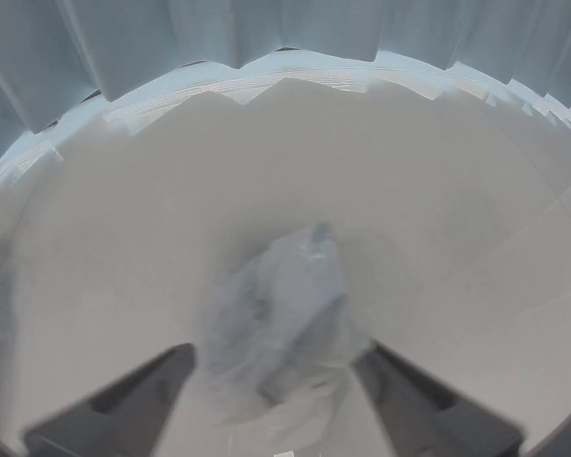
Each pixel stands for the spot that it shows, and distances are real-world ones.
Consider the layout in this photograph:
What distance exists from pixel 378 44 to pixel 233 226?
39.1cm

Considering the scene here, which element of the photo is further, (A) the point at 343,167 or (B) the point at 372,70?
(B) the point at 372,70

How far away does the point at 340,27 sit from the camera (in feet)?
0.98

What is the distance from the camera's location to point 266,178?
22.5 centimetres

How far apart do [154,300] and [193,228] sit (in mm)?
71

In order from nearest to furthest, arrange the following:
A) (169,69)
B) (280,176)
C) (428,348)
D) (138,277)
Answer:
(428,348), (138,277), (280,176), (169,69)

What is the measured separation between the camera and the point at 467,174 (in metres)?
0.23

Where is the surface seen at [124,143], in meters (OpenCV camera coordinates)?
(-0.243, -0.131, 0.285)

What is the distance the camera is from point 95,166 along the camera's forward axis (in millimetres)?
260

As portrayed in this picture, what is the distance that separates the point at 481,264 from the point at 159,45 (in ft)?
1.76

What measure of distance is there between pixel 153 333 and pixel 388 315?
6.86 inches

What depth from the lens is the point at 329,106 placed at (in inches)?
11.92

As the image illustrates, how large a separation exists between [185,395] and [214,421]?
0.084 feet

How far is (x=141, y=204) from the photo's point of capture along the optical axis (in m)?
0.21

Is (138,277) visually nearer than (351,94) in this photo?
Yes

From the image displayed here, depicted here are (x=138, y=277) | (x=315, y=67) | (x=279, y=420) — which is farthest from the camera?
(x=315, y=67)

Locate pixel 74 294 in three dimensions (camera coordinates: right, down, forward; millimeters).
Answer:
(-200, 62, 159)

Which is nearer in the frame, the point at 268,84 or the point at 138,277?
the point at 138,277

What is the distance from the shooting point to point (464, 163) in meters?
0.24

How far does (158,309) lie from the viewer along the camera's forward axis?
15.5 centimetres

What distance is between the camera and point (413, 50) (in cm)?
34.4

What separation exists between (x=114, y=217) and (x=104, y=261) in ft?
0.17

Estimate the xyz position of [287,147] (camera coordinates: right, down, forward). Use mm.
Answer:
(3, -93, 252)
